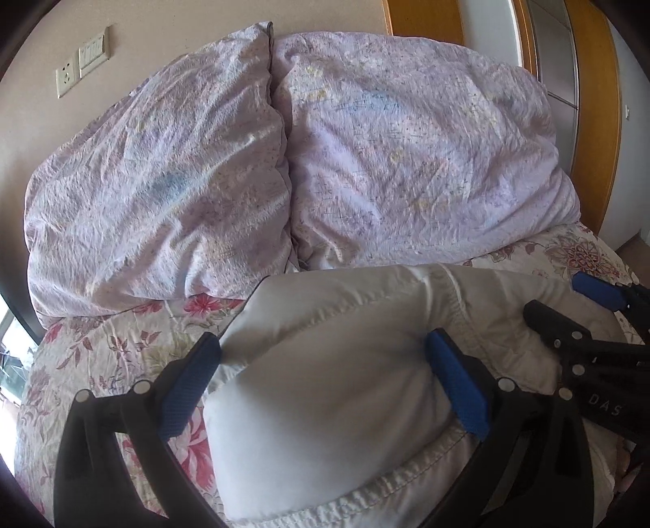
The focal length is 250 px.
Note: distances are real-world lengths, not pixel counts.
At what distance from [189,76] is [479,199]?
0.415 metres

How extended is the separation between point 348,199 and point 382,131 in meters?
0.092

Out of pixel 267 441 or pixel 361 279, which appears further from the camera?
pixel 361 279

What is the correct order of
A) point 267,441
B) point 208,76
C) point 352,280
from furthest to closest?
point 208,76 → point 352,280 → point 267,441

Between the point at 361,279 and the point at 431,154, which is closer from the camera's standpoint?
the point at 361,279

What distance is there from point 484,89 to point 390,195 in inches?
8.95

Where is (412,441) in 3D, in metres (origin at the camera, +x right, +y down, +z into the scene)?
(0.035, 0.070, 0.076)

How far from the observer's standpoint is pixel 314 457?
0.072 metres

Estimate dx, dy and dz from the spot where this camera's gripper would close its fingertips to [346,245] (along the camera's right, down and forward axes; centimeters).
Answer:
(2.8, -5.8, 16.5)

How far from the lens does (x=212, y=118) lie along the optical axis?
224 millimetres

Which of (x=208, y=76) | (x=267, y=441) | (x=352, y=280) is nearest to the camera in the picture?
(x=267, y=441)

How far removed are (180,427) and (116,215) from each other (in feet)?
1.036

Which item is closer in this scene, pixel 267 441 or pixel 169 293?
pixel 267 441

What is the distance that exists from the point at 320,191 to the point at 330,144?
0.058 metres

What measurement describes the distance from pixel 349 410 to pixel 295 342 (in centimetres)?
3.7

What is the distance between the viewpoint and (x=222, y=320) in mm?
257

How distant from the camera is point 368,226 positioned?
0.934 ft

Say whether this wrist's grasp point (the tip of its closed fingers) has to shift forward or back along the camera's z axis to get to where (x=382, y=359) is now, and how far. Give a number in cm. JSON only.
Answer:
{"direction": "back", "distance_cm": 3.2}

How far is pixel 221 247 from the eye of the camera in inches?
9.81

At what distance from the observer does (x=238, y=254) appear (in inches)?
10.06

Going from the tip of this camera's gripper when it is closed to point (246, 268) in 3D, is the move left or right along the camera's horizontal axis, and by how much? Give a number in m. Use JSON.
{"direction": "left", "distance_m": 0.083}

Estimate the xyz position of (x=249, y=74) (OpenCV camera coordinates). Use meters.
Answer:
(-0.089, -0.230, 0.226)

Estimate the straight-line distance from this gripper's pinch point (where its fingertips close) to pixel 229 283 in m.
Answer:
0.170

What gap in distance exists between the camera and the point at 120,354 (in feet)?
0.722

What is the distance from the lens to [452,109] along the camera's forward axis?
0.771ft

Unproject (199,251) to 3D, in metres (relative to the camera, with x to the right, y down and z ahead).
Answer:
(-0.135, -0.015, 0.248)

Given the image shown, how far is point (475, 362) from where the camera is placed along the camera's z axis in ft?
0.256
